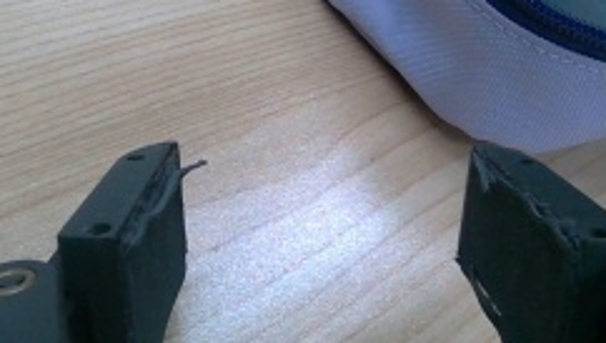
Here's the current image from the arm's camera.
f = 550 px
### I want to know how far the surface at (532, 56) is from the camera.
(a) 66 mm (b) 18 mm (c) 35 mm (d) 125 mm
(d) 125 mm

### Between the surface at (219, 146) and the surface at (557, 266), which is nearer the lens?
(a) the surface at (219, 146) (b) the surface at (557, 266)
(b) the surface at (557, 266)

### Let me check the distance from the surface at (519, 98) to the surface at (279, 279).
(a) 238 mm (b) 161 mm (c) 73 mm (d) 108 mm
(c) 73 mm

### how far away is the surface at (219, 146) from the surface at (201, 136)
5 mm

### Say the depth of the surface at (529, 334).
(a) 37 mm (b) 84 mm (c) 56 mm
(b) 84 mm

